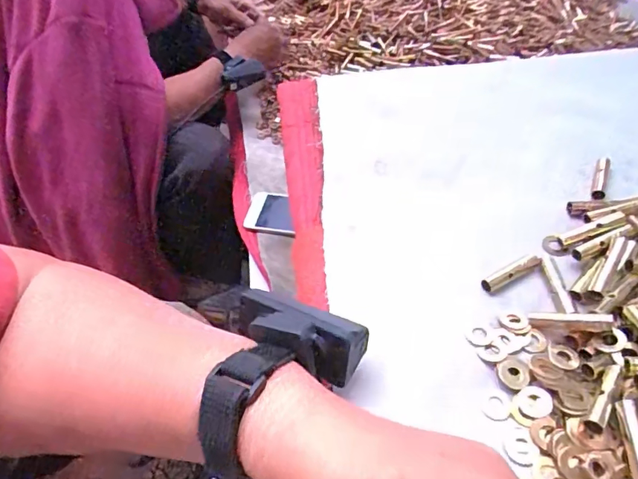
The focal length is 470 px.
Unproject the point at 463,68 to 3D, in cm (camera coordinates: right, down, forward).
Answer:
(14.6, -17.3, 48.0)

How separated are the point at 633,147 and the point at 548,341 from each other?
217 mm

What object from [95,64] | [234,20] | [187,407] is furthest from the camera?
[234,20]

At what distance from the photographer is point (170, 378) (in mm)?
219

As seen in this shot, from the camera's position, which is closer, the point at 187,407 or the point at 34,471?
the point at 187,407

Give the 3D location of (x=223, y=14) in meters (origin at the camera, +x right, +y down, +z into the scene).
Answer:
(-0.192, -0.451, 0.952)

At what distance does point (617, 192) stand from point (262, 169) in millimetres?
463

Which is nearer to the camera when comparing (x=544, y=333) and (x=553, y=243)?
(x=544, y=333)

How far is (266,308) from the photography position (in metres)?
0.256

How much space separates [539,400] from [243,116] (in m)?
0.660

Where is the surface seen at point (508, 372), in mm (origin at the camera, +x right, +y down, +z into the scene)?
(106, 75, 267)

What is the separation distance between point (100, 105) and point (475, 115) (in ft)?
1.729

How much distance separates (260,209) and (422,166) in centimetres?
33.5

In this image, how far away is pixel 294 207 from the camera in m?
0.377

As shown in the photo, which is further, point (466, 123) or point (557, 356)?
point (466, 123)

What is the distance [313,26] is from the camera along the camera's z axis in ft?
3.288

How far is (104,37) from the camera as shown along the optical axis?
0.613 m

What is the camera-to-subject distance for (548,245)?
330 mm

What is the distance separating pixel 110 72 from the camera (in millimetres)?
643

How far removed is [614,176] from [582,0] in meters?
0.804

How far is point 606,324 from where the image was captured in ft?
0.885

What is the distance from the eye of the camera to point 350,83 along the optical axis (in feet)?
1.503

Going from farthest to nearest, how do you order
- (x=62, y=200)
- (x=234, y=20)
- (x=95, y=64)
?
(x=234, y=20) → (x=62, y=200) → (x=95, y=64)
